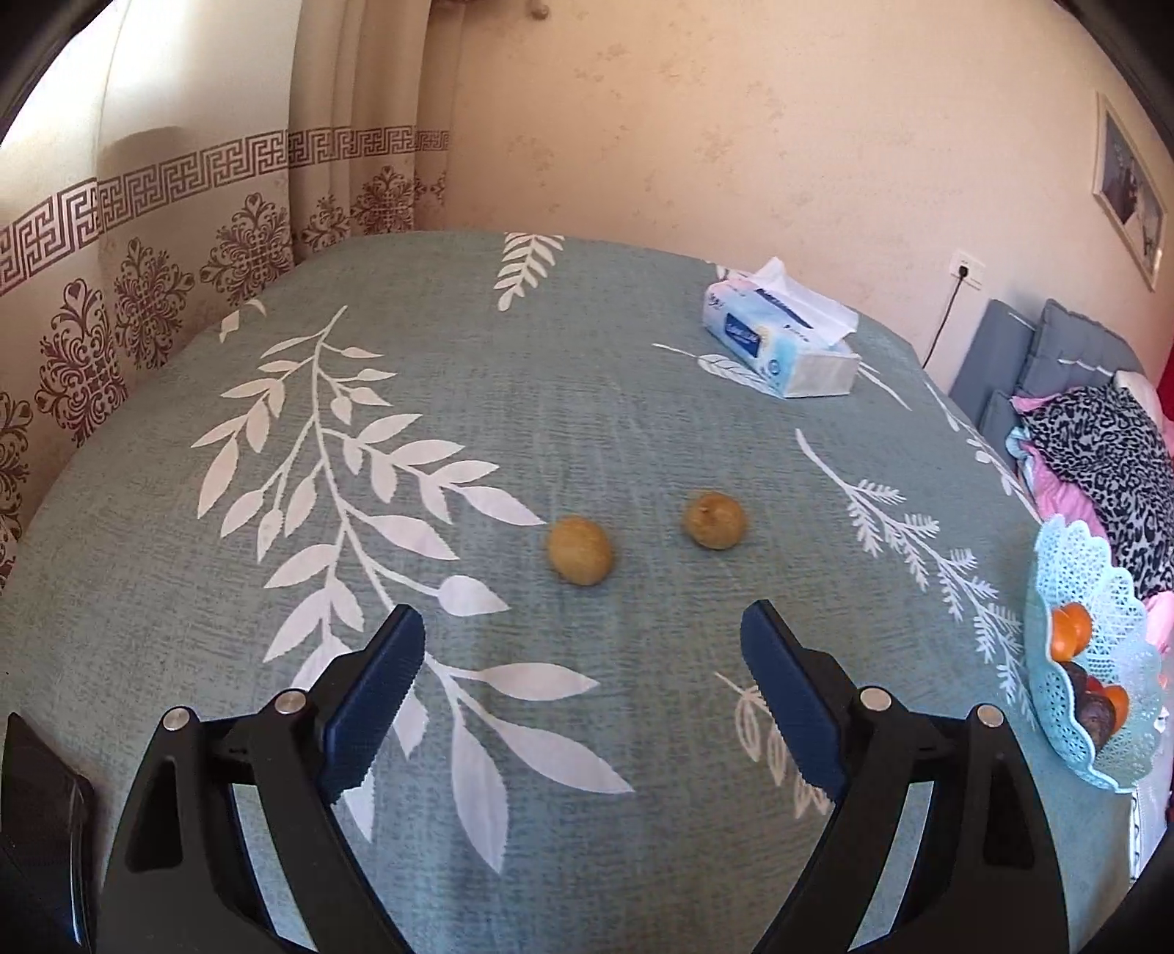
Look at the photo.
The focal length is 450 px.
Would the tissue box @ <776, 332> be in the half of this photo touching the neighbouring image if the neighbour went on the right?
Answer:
yes
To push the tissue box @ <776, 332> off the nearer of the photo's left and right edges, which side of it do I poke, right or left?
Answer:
left
